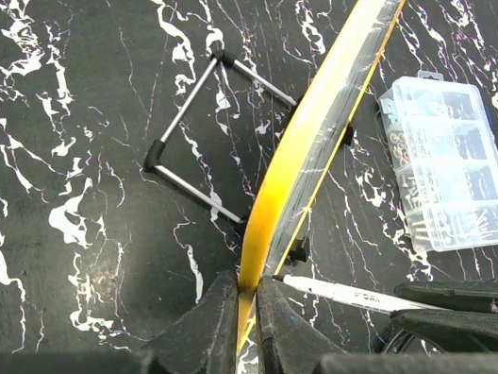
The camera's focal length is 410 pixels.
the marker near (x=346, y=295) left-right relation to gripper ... right
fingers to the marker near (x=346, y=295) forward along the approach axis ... 3.4 cm
